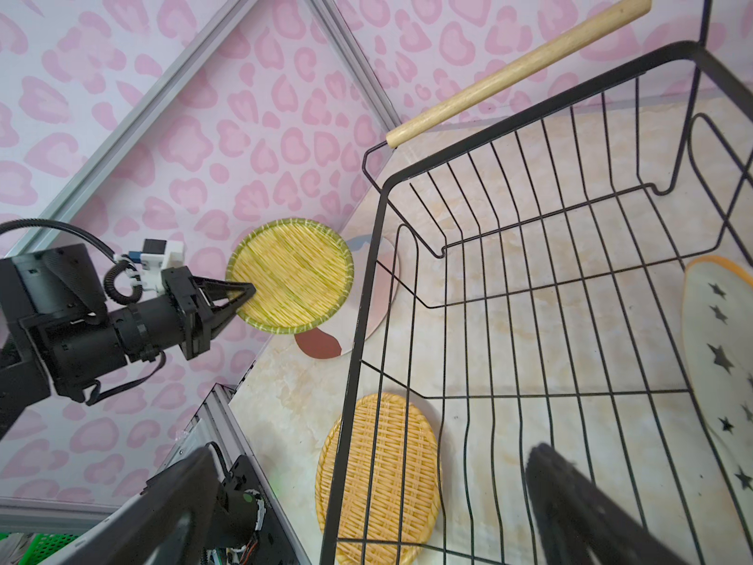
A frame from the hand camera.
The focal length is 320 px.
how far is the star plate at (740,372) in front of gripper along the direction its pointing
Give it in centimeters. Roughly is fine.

9 cm

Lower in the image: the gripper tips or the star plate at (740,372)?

the gripper tips

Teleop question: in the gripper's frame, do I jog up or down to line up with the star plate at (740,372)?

down

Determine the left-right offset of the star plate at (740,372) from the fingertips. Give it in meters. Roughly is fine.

0.23 m right

